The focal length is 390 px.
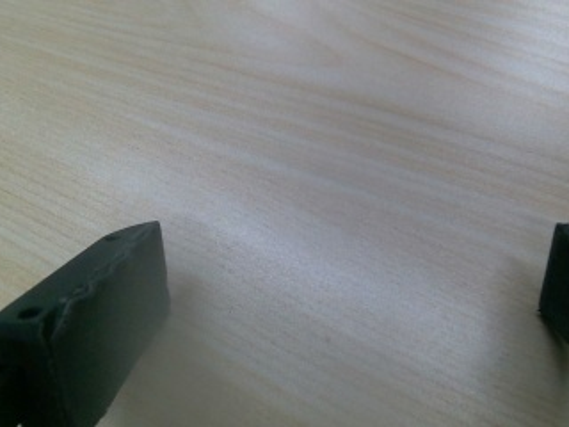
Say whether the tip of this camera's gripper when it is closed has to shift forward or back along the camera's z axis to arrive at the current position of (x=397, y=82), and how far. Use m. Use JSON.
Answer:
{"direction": "forward", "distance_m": 0.025}

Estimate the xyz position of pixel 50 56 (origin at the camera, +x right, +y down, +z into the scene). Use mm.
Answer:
(-87, -59, 153)

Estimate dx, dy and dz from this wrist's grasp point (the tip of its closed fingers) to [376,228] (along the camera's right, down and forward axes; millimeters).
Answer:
(8, -2, 0)

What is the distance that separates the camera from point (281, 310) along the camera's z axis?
10.3 cm

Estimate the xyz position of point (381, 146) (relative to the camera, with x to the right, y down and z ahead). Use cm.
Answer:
(3.2, -2.2, 12.4)

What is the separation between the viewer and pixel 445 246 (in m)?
0.107

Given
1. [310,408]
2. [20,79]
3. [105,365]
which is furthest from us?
[20,79]

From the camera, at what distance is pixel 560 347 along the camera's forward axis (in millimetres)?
93

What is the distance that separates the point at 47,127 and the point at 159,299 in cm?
8.7

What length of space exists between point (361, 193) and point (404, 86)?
0.156 feet

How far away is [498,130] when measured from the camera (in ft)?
0.408

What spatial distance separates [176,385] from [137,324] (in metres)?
0.029

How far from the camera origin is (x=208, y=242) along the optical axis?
113 millimetres

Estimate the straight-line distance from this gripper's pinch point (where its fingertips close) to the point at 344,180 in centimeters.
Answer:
1.9

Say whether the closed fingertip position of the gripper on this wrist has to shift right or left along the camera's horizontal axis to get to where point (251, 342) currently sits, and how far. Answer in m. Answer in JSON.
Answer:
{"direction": "left", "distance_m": 0.027}

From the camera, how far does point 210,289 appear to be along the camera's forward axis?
0.107 m

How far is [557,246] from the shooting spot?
79 mm

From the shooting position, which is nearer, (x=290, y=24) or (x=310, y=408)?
(x=310, y=408)

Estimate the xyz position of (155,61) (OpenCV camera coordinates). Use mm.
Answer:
(-48, -57, 148)

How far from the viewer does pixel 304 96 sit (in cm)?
13.6

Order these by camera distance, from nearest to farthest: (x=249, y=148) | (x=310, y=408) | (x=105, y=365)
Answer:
(x=105, y=365) < (x=310, y=408) < (x=249, y=148)

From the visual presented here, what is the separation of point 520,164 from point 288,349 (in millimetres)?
92

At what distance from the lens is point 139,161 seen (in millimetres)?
128

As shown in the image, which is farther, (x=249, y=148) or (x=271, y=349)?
(x=249, y=148)

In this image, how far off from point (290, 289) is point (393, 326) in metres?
0.029

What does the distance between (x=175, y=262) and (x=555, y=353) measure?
0.340 feet

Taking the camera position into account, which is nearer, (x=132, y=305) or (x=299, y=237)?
(x=132, y=305)
